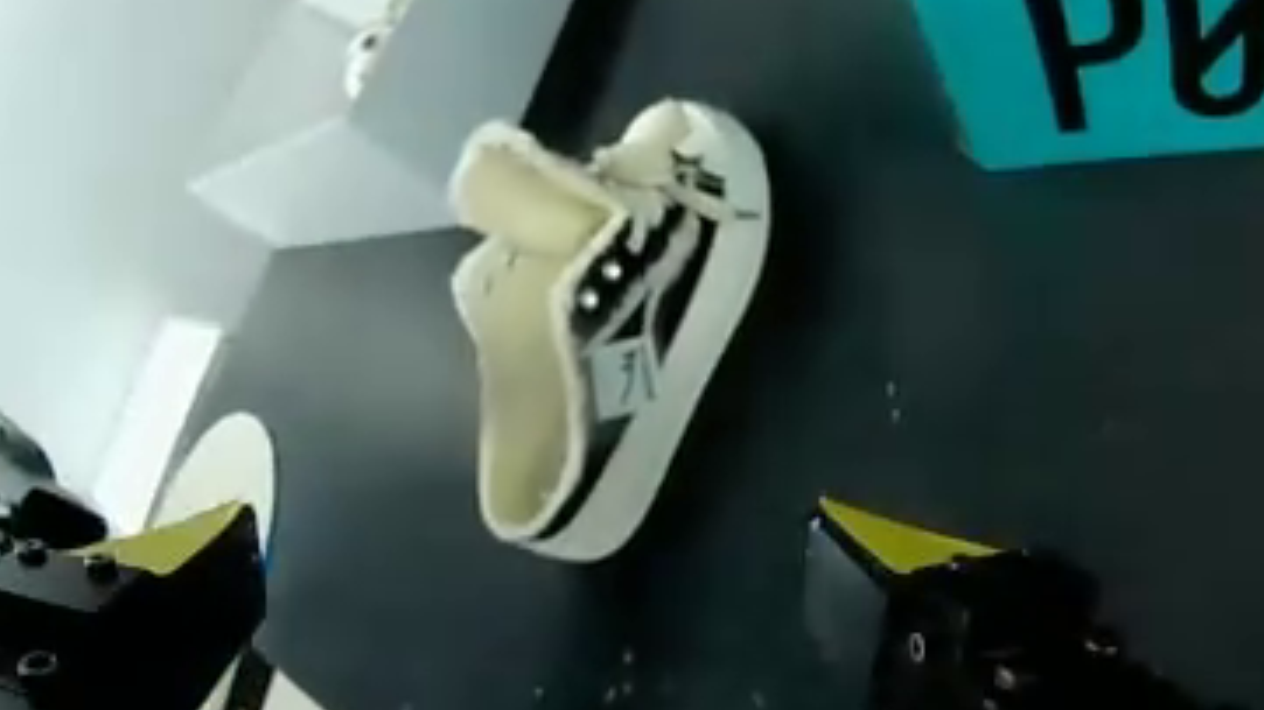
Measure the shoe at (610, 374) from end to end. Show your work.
Actual span ≈ 19.8 cm
Edge pixels: (610, 148), (610, 550)
Span in pixels = 550 - 148 = 402 px
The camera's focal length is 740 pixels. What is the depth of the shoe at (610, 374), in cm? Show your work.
Depth = focal length * actual span / span in pixels = 740 * 19.8 / 402 = 36.4 cm
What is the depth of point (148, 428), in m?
1.276
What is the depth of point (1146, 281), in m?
0.230
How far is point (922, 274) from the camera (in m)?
0.312
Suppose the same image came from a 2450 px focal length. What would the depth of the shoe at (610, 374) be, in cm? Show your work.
Depth = focal length * actual span / span in pixels = 2450 * 19.8 / 402 = 120.7 cm
